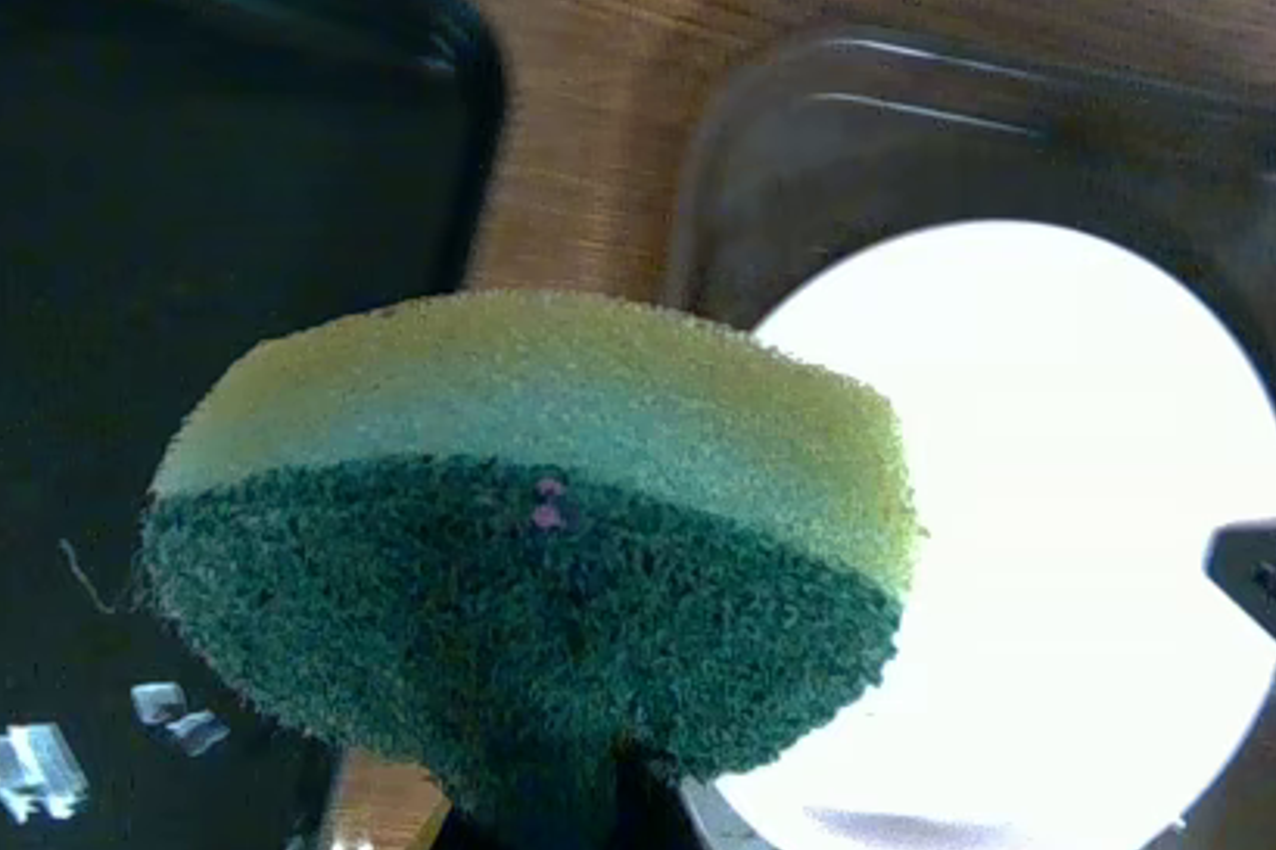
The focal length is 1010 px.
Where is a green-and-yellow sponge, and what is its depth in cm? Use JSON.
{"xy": [527, 524], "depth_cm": 6.5}
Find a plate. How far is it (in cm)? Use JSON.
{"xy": [1047, 733], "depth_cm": 30.1}
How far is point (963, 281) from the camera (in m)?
0.276
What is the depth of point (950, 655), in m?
0.294
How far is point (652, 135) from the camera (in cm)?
27.4
